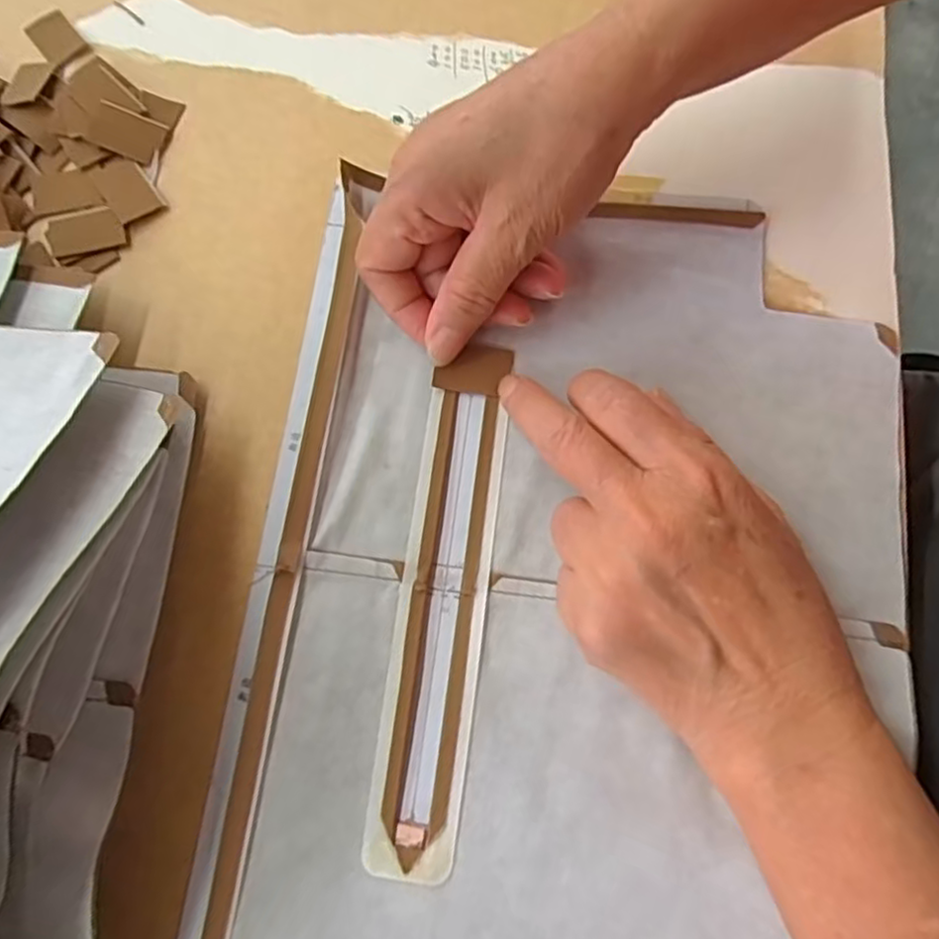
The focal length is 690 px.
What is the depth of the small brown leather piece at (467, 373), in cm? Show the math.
Endpoints: (434, 368), (506, 376)
Actual size ≈ 3.0 cm
Size in pixels = √((506 − 434)² + (376 − 368)²) = 72 px
Distance from the camera = focal length × actual size ÷ size in pixels = 690 × 3.0 ÷ 72 = 28.8 cm
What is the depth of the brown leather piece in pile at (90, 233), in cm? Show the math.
Endpoints: (44, 242), (123, 226)
Actual size ≈ 3.6 cm
Size in pixels = √((123 − 44)² + (242 − 226)²) = 81 px
Distance from the camera = focal length × actual size ÷ size in pixels = 690 × 3.6 ÷ 81 = 30.7 cm
